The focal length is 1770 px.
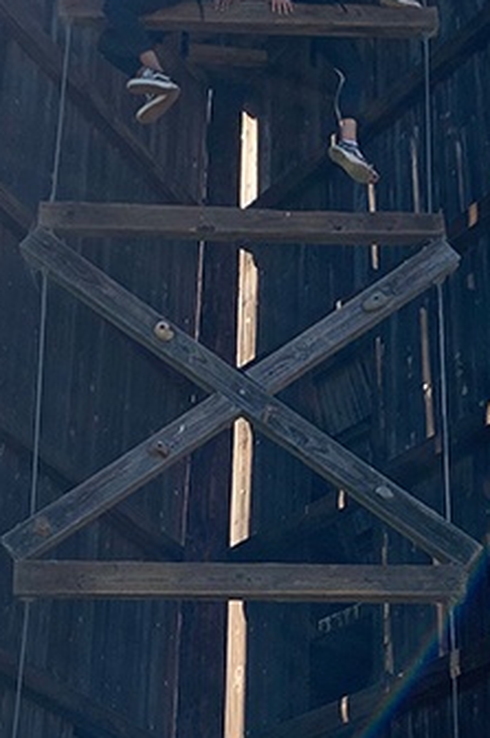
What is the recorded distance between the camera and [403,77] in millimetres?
12617

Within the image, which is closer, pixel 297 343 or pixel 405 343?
pixel 297 343

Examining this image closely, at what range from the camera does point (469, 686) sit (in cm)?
1035

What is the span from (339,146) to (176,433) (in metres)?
2.13

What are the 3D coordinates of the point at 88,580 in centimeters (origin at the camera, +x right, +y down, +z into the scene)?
(-78, 105, 887)

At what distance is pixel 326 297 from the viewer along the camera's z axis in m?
13.0

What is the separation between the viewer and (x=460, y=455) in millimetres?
11094

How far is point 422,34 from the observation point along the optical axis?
413 inches

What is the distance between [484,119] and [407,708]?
3900mm

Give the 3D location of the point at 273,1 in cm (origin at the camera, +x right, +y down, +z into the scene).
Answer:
(17, -218, 1043)

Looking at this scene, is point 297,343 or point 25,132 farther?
point 25,132

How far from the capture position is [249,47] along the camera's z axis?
13.2m

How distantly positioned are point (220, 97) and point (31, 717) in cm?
501

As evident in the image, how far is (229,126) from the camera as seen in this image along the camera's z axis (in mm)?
13361

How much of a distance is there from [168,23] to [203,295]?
2966 mm

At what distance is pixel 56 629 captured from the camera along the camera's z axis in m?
11.0

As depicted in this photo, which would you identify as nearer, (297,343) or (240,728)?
(297,343)

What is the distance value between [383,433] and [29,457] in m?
2.45

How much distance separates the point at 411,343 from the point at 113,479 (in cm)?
330

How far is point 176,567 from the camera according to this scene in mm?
9089

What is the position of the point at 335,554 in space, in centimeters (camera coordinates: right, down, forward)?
(61, 125, 1207)
